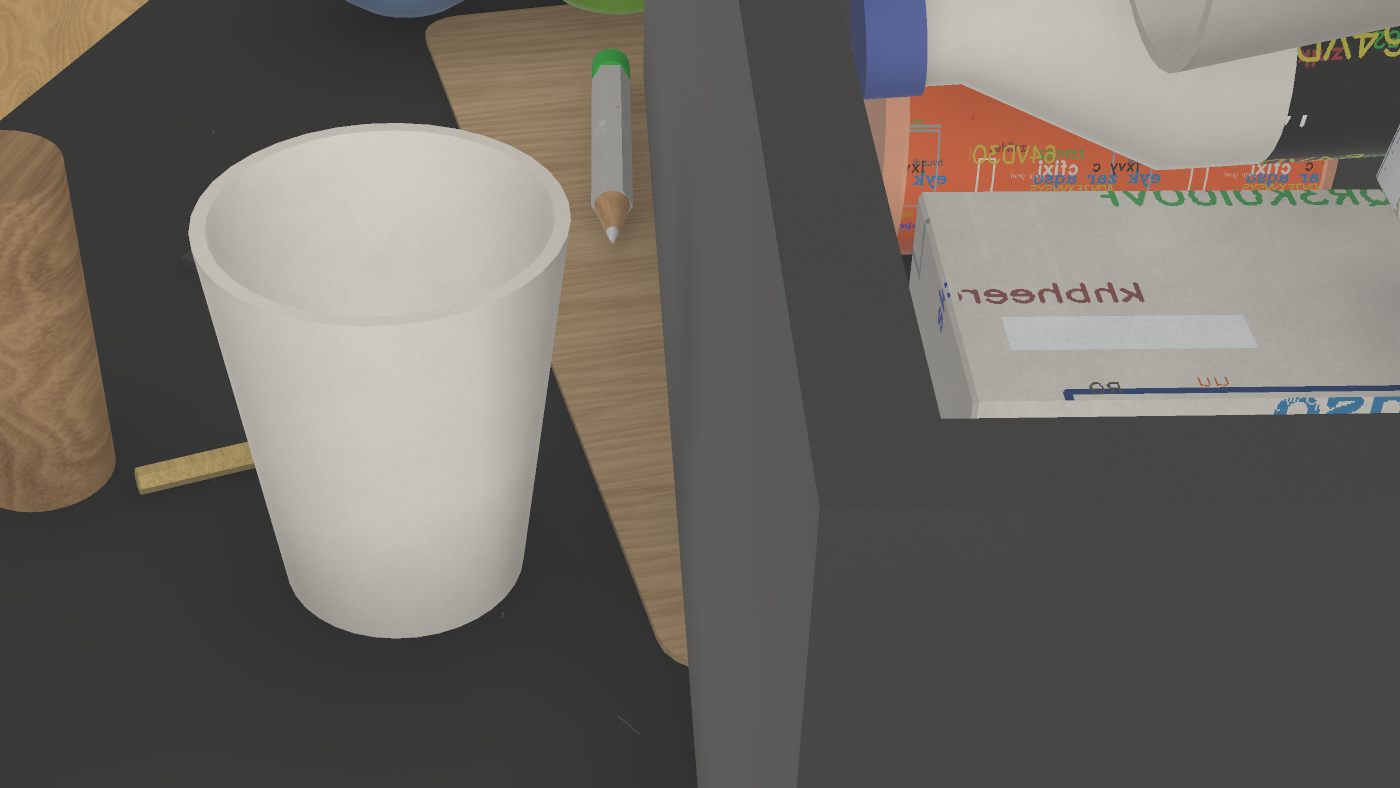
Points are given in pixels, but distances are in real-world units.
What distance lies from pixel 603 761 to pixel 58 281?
5.86 inches

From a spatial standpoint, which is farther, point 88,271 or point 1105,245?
point 88,271

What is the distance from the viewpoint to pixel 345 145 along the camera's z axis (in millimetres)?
428

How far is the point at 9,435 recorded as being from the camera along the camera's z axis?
0.449m

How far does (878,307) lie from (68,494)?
281 mm

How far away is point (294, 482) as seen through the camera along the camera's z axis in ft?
1.342

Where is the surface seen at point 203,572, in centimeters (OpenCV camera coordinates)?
(-10.5, 3.8, 44.8)

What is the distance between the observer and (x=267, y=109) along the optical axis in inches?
23.82

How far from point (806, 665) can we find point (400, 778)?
0.670 feet

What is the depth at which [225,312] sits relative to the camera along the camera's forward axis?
0.387m

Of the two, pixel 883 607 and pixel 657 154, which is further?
pixel 657 154

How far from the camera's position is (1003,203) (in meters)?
0.388

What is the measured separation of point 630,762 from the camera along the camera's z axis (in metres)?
0.409

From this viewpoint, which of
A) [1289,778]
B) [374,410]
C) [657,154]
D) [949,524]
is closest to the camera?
[949,524]

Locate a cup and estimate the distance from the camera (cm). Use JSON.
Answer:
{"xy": [397, 400], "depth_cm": 38.7}

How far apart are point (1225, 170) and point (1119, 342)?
0.550 feet

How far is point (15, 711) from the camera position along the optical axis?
41.5 centimetres

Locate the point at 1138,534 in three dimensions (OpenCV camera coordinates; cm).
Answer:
(4.3, 1.4, 20.8)
